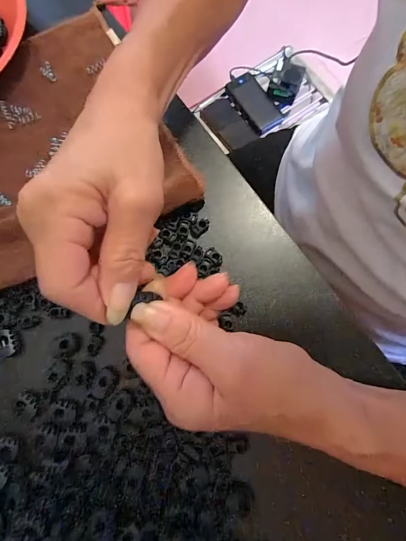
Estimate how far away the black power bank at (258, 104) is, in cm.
78.5
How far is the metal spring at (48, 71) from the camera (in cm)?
30.5
